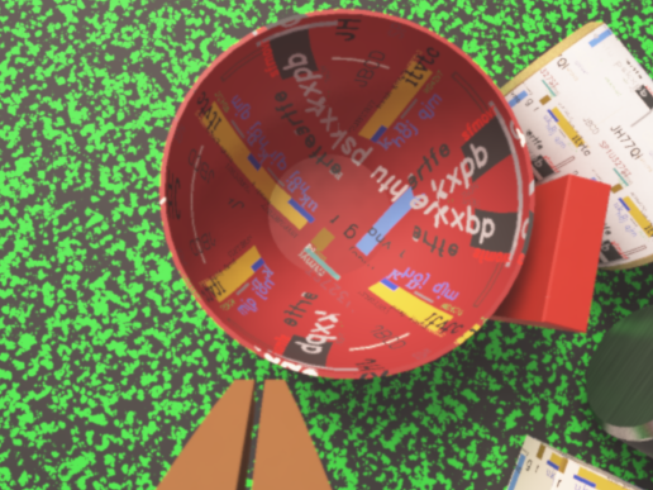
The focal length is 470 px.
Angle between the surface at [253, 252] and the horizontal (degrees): 49
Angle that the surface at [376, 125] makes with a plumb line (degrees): 40
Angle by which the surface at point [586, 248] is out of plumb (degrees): 90
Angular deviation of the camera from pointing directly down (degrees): 8
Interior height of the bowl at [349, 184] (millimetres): 80
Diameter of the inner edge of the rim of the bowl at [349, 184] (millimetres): 153
